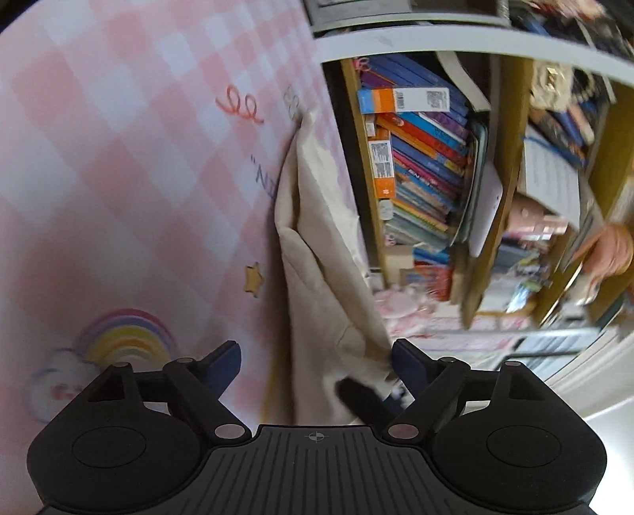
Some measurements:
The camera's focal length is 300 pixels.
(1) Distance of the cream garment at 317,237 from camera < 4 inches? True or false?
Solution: false
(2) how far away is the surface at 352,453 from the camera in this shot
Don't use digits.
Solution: two inches
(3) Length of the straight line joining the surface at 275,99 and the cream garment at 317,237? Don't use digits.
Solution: five inches
